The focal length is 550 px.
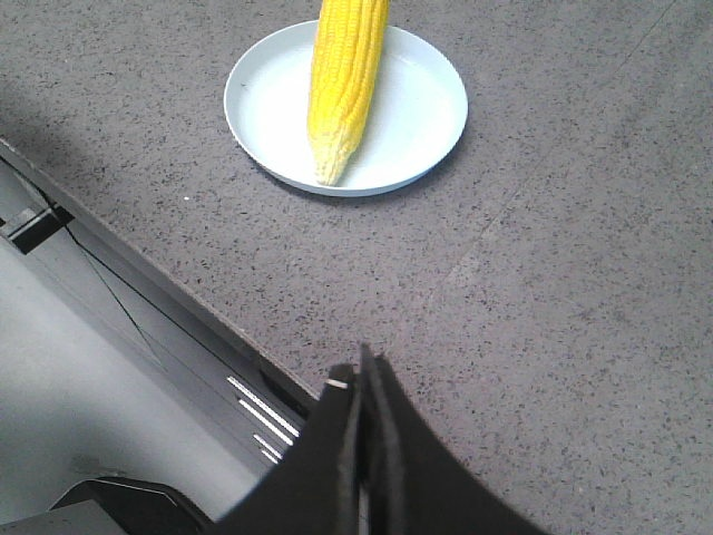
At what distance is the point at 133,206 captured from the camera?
37.9 centimetres

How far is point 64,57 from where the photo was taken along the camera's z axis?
456 mm

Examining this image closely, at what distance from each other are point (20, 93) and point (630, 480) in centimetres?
49.6

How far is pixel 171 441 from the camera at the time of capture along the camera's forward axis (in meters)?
1.012

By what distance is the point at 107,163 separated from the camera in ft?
1.308

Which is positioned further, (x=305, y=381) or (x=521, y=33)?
(x=521, y=33)

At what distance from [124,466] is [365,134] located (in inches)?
33.44

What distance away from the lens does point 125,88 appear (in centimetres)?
44.0

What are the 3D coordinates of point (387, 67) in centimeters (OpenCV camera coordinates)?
(2.9, -15.7, 46.3)

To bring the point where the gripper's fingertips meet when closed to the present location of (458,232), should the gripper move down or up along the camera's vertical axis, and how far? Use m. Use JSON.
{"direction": "up", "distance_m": 0.047}

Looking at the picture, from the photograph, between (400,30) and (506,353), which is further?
(400,30)

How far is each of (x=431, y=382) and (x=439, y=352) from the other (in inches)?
0.77

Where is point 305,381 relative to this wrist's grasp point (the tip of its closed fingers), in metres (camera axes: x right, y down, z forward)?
(-0.030, 0.042, 0.203)

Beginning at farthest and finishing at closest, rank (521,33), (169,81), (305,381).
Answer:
(521,33)
(169,81)
(305,381)

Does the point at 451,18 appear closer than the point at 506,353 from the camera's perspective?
No

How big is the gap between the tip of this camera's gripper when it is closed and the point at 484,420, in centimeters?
21.7

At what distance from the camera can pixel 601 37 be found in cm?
50.2

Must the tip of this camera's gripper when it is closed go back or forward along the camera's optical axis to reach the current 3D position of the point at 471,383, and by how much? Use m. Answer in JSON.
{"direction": "forward", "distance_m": 0.207}

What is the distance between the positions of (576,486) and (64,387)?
1025 millimetres

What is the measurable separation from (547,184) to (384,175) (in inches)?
4.75

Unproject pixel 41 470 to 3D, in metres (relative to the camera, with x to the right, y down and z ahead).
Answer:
(-0.553, 0.384, 0.984)

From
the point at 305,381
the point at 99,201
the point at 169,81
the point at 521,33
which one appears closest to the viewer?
the point at 305,381

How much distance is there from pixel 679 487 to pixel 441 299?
0.162m

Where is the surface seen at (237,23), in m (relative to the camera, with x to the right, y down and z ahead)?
(-0.102, -0.204, 0.489)

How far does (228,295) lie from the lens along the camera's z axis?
1.136ft

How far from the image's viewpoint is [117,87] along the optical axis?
440 mm

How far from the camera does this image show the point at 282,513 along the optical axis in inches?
2.56
